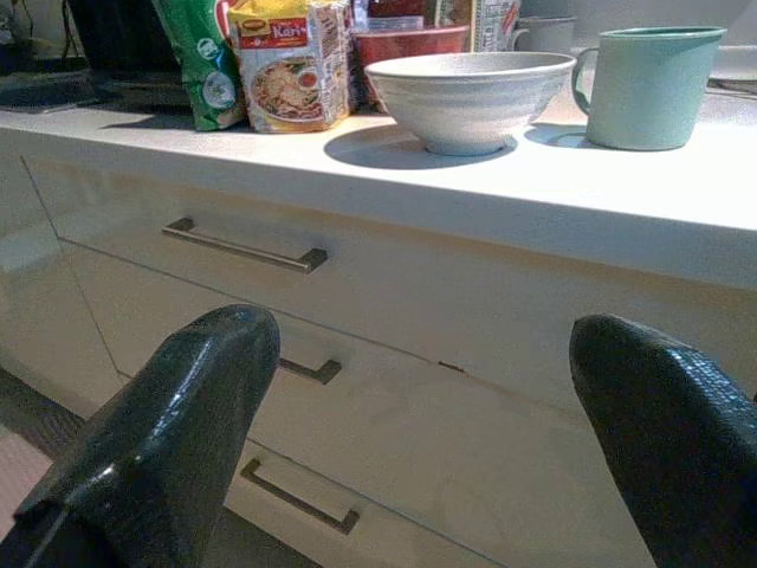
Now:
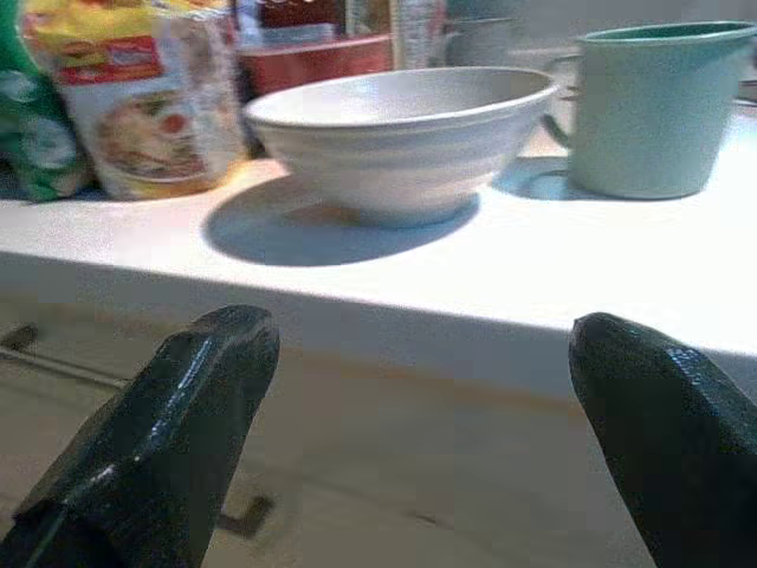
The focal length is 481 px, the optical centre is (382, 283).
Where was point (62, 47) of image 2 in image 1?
[245, 23]
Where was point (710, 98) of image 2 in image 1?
[684, 78]
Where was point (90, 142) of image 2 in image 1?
[249, 89]
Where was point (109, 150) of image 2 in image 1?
[261, 96]
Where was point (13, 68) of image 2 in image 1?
[207, 36]
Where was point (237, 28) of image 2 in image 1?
[352, 17]
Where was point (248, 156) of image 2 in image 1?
[350, 113]
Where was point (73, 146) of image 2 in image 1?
[235, 93]
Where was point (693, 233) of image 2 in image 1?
[659, 168]
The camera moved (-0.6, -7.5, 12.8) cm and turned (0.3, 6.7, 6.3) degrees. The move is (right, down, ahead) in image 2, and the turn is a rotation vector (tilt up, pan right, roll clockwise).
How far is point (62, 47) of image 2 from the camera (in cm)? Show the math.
In image 1: (245, 23)
Lens distortion: small
Corrected for the turn = (245, 23) rotated by (-0.3, -6.7, -6.3) degrees = (153, 35)
Parallax in x = 153 - 62 = 91 px
Pixels from centre = 153 - 382 = -229 px
Depth = (focal length * move right - pixels from centre * move ahead) / parallax = (481 * (-0.6) - (-229) * 12.8) / 91 = (-288.6 - (-2931.2)) / 91 = 2642.6 / 91 = 29.0 cm
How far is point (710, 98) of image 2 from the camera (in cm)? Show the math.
In image 1: (684, 78)
Lens distortion: small
Corrected for the turn = (684, 78) rotated by (-0.3, -6.7, -6.3) degrees = (588, 66)
Parallax in x = 588 - 710 = -122 px
Pixels from centre = 588 - 382 = 206 px
Depth = (focal length * move right - pixels from centre * move ahead) / parallax = (481 * (-0.6) - 206 * 12.8) / (-122) = (-288.6 - 2636.8) / (-122) = -2925.4 / (-122) = 24.0 cm
